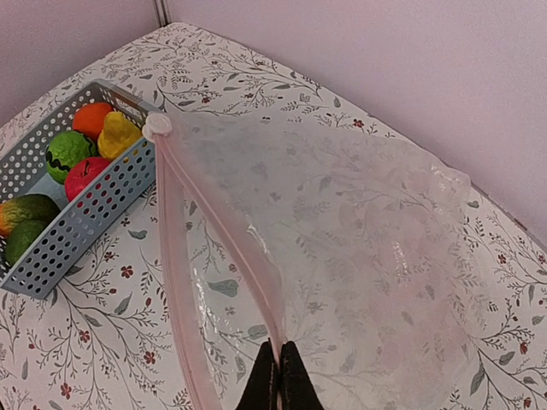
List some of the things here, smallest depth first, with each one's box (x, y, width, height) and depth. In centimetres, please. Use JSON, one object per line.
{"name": "gray plastic basket", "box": [0, 79, 157, 220], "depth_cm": 28.4}
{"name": "red apple", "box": [64, 157, 46, 44], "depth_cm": 30.1}
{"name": "green avocado", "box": [45, 131, 53, 53], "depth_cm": 31.7}
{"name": "yellow pear", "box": [97, 112, 45, 49], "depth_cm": 33.6}
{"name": "orange fruit", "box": [73, 102, 40, 40], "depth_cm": 35.8}

